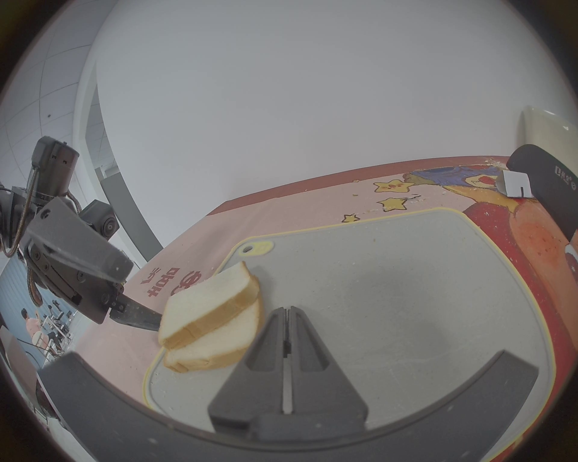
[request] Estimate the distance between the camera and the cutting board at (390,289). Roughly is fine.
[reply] Its depth is about 8cm.
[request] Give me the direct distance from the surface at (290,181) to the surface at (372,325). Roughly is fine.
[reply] It's about 40cm.
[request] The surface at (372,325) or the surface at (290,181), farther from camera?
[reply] It's the surface at (290,181).
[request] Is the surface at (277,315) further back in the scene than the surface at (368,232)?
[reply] no
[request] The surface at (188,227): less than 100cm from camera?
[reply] yes
